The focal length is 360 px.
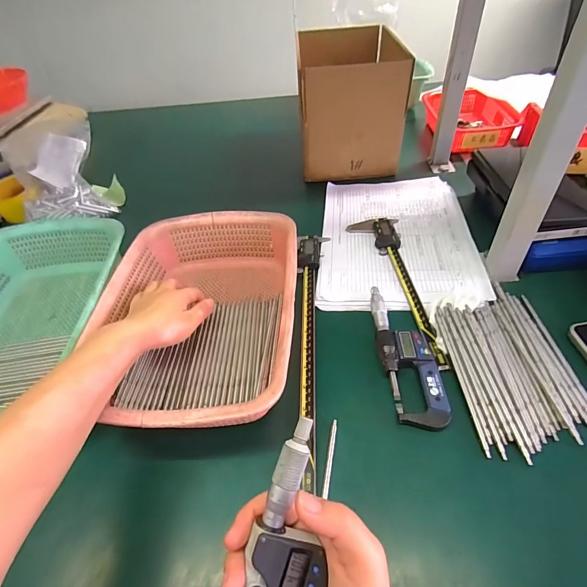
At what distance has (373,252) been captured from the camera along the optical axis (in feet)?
1.753

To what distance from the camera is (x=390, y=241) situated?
535 mm

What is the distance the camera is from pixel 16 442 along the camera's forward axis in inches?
8.77

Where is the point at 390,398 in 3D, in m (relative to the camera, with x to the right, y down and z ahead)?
(0.099, 0.107, 0.371)

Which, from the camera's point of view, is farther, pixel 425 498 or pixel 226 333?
pixel 226 333

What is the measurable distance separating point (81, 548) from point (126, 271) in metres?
0.288

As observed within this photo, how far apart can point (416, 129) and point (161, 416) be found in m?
0.836

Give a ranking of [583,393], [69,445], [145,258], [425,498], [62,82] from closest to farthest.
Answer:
1. [69,445]
2. [425,498]
3. [583,393]
4. [145,258]
5. [62,82]

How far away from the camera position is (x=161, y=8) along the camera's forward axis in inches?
55.83

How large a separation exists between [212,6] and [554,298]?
166.5 cm

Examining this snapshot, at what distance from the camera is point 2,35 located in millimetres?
1347

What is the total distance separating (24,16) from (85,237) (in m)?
1.399

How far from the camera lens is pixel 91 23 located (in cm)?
140.9

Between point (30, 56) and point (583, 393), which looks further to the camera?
point (30, 56)

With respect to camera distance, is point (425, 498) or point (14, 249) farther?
point (14, 249)

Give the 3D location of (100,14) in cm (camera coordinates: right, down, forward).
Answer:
(-73.6, -106.1, 139.3)

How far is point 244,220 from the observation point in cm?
50.1

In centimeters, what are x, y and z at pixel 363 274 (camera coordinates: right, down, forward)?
(9.7, -2.6, 50.5)

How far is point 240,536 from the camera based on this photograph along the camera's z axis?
0.733ft

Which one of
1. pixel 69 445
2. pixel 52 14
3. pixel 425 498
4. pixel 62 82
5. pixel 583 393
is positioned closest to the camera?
pixel 69 445

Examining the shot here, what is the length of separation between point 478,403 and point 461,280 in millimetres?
175

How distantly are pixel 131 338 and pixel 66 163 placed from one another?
519mm

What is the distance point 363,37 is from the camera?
70.9 centimetres
